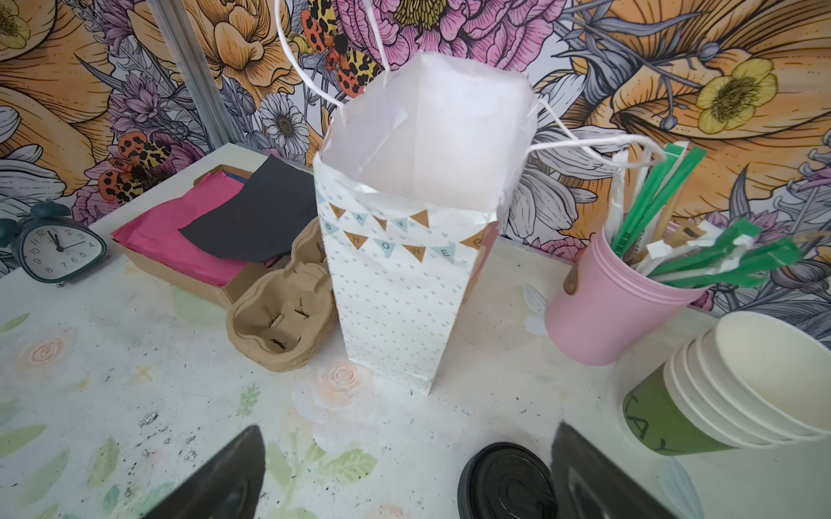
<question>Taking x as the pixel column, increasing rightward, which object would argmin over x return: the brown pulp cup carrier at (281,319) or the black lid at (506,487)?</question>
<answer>the brown pulp cup carrier</answer>
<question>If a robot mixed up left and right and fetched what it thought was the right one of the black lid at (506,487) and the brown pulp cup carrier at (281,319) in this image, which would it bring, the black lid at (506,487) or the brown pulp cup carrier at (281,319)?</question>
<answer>the brown pulp cup carrier</answer>
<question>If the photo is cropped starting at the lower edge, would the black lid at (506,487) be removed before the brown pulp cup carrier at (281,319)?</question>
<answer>yes</answer>
